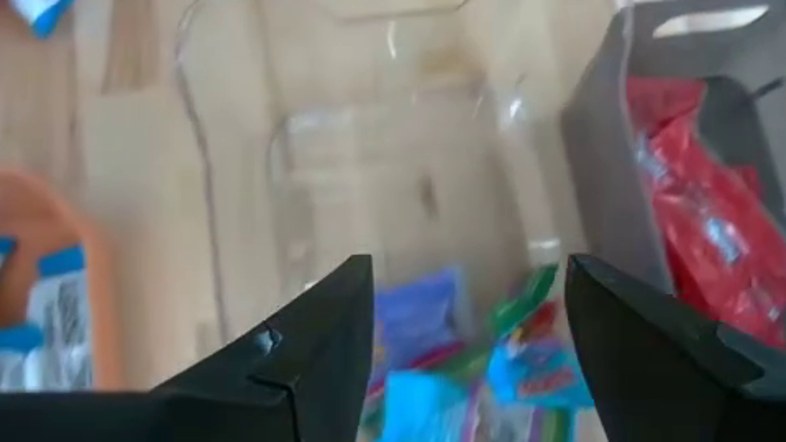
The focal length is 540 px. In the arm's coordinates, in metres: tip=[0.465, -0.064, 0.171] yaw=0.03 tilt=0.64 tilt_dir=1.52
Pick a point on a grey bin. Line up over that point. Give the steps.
Grey bin: pixel (732, 48)
Going straight down, the gripper lands at: (438, 319)
Offset right in the picture ≈ 0.161 m
Offset up in the picture ≈ 0.143 m
Picture right, in the arm's axes = (cos(yaw), sin(yaw)) = (cos(0.03), sin(0.03)) = (1.000, 0.030)
Picture up, in the arm's axes = (-sin(yaw), cos(yaw)) = (-0.030, 1.000)
Move = offset right × picture right + offset up × picture up = 0.161 × (1.000, 0.030) + 0.143 × (-0.030, 1.000) = (0.157, 0.148) m
Goal = tip + move = (0.465, -0.064) + (0.157, 0.148) = (0.622, 0.084) m
Distance to move = √(0.157² + 0.148²) = 0.216 m
Already lined up (within 0.02 m)? 0.216 ≥ 0.02, so no
